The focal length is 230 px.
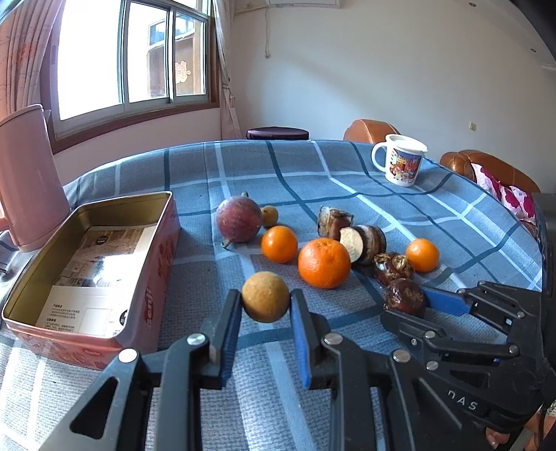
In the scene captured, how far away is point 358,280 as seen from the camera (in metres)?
0.203

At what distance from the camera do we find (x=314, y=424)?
9.1 cm

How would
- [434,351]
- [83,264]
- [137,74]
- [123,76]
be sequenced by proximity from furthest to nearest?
[137,74] > [123,76] > [83,264] > [434,351]

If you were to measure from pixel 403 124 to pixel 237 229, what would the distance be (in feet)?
8.517

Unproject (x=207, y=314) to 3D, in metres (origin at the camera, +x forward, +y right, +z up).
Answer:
(0.163, -0.054, -0.069)

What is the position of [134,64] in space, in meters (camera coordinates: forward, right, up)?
(1.022, -0.946, 1.129)

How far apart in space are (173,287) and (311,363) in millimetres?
158

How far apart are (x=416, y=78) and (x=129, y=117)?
2.682m

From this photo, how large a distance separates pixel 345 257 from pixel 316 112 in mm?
2452

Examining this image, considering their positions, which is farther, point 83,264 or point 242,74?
point 242,74

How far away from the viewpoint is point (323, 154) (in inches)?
18.26

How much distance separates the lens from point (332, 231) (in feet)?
0.787

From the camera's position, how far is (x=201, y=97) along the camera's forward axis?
6.169 ft

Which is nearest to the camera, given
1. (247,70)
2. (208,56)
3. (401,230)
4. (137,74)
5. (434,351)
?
(434,351)

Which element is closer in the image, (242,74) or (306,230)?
(306,230)

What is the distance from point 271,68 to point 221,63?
21.85 inches

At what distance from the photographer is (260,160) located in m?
0.428

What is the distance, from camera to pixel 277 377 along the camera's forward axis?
0.390 ft

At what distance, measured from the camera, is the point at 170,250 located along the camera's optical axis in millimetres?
210

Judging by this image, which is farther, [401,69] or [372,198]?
[401,69]

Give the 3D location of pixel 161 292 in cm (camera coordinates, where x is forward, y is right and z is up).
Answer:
(16.4, -9.6, -5.4)

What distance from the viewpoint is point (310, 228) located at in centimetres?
27.8

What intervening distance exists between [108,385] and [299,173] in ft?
1.407
